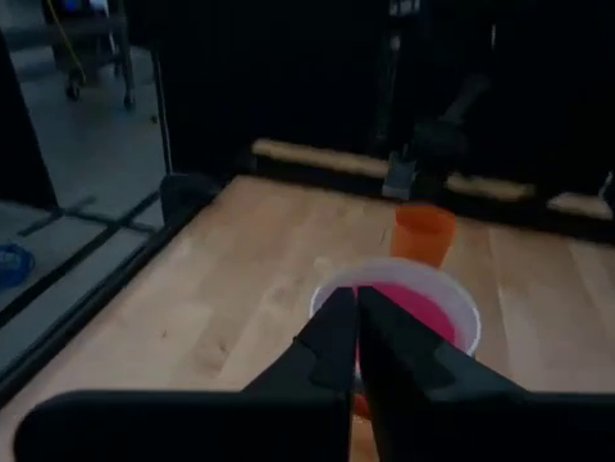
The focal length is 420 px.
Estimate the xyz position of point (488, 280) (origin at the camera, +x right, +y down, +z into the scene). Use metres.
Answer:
(0.268, 0.073, 0.605)

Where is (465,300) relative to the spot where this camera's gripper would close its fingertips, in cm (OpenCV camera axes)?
(13.9, 4.7, 28.3)

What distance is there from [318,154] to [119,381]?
64.0 cm

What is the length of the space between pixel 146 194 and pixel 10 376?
7.301 ft

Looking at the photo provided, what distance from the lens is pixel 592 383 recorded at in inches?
18.04

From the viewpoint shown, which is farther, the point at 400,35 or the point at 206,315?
the point at 400,35

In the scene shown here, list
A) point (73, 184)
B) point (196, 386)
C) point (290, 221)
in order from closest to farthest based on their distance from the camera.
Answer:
point (196, 386) < point (290, 221) < point (73, 184)

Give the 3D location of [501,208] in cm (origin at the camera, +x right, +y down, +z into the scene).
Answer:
(35.8, -4.1, 75.6)

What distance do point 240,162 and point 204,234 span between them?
0.796ft

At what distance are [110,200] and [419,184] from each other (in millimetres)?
2121

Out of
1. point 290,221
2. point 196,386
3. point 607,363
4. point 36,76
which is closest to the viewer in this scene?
point 196,386

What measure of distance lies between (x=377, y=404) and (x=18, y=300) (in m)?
1.97

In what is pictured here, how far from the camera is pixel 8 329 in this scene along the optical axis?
60.35 inches

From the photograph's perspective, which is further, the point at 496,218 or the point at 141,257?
the point at 496,218

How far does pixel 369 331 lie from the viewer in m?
0.08

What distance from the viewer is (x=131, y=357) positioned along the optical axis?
0.45 metres

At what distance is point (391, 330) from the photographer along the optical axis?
77 millimetres

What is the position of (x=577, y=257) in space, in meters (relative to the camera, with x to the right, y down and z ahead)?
(0.446, 0.043, 0.672)

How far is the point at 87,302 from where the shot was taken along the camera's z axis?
0.49 metres

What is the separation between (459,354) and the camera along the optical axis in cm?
6.8

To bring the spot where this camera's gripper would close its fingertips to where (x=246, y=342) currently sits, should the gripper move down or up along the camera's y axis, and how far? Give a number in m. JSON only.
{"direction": "down", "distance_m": 0.109}

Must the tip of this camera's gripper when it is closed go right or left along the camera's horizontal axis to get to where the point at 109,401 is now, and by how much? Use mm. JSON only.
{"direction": "left", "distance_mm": 28}

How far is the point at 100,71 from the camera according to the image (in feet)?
12.81

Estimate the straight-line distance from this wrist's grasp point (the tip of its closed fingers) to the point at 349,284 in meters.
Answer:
0.33

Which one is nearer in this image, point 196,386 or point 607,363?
point 196,386

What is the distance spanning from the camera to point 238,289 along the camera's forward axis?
55.6cm

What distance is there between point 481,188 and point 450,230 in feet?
1.32
